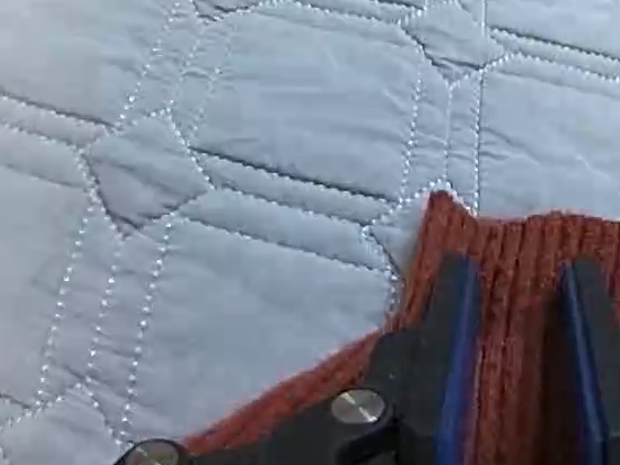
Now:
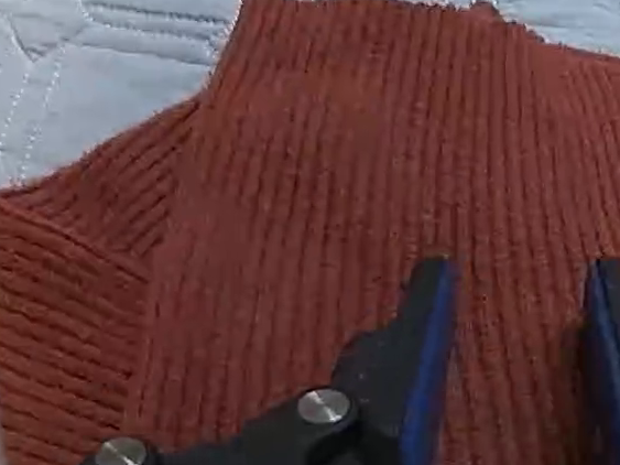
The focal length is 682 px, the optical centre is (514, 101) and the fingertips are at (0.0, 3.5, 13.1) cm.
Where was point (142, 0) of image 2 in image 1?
[272, 153]
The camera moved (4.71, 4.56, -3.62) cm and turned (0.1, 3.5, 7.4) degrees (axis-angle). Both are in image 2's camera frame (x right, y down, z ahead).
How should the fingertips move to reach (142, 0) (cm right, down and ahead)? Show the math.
Same point in image 1: (272, 153)
Lens distortion: too large to triangulate
Depth ≈ 16.8 cm
Right of the camera ≈ -10.3 cm
Down from the camera ≈ -2.8 cm
Offset = (right, down, depth) − fingertips = (-10.3, -2.8, 16.8) − (0.0, 3.5, 13.1) = (-10.3, -6.3, 3.7) cm
Between the fingers? no
